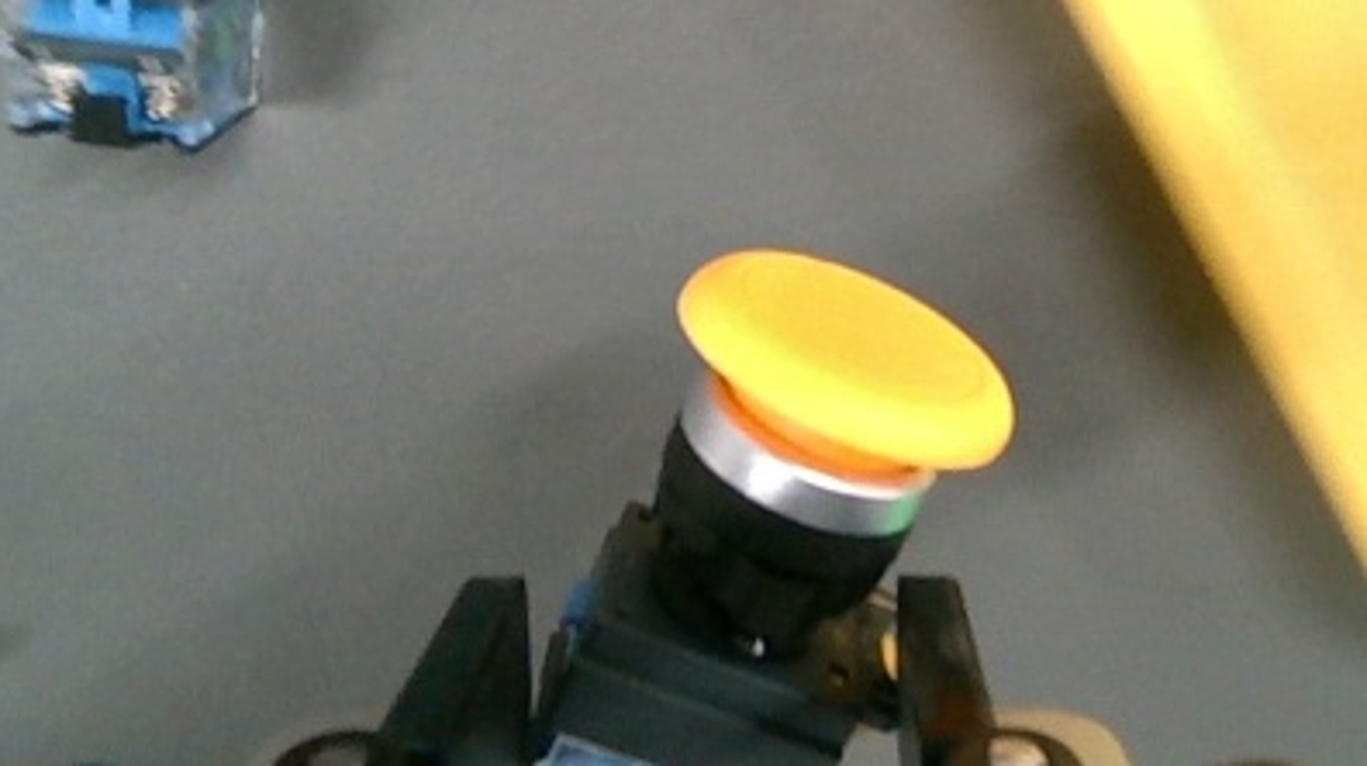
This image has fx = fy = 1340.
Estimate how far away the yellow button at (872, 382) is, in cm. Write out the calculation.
Physical size ≈ 3.9 cm
Opposite edges: (695, 276), (997, 457)
Size in pixels = √((997 - 695)² + (457 - 276)²) = 352 px
Depth = focal length × physical size / size in pixels = 1340 × 3.9 / 352 = 14.8 cm
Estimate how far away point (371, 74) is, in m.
0.248
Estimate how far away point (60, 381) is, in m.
0.259
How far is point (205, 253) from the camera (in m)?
0.255
